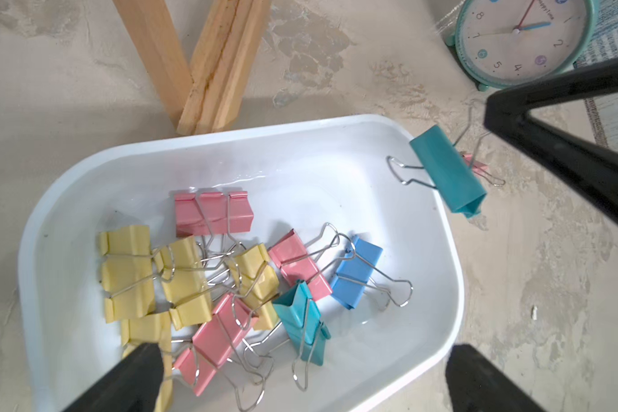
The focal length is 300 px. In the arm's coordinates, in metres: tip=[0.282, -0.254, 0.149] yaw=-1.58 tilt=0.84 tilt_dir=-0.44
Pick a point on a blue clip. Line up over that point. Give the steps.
Blue clip: at (293, 304)
Spot straight below the gripper: (233, 317)
Offset right in the image ≈ 0.038 m
Offset up in the image ≈ 0.006 m
Image right, in the arm's axes = (cos(yaw), sin(yaw)) = (cos(-1.58), sin(-1.58)) = (-0.009, -1.000)
Image up, in the arm's axes = (-sin(yaw), cos(yaw)) = (1.000, -0.009)
Move = offset right · image right + offset up · image up = 0.038 · (-0.009, -1.000) + 0.006 · (1.000, -0.009) = (0.006, -0.038) m
New position = tip + move = (0.282, -0.254) + (0.006, -0.038) = (0.288, -0.292) m
Distance to move = √(0.006² + (-0.038)²) = 0.038 m
Already lined up (within 0.02 m)? 0.038 ≥ 0.02, so no
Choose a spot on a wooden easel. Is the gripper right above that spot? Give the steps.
Wooden easel: at (201, 90)
Spot straight below the gripper: (233, 317)
Offset right in the image ≈ -0.034 m
Offset up in the image ≈ 0.126 m
Image right, in the arm's axes = (cos(yaw), sin(yaw)) = (cos(-1.58), sin(-1.58)) = (-0.009, -1.000)
Image up, in the arm's axes = (-sin(yaw), cos(yaw)) = (1.000, -0.009)
Move = offset right · image right + offset up · image up = -0.034 · (-0.009, -1.000) + 0.126 · (1.000, -0.009) = (0.126, 0.033) m
New position = tip + move = (0.282, -0.254) + (0.126, 0.033) = (0.408, -0.221) m
Distance to move = √(0.126² + 0.033²) = 0.130 m
Lined up (within 0.02 m)? 0.130 ≥ 0.02, so no
